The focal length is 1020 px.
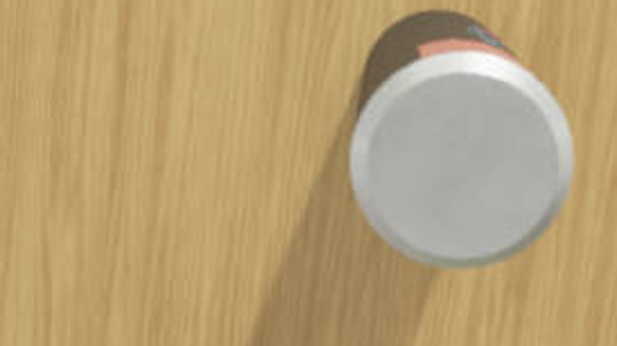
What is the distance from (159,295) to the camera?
39.5 cm

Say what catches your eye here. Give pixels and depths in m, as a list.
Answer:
- can (457, 143): 0.237 m

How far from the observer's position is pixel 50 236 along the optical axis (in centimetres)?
39.3

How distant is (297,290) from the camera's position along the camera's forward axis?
0.391 meters

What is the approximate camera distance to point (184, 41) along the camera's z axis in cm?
37.1
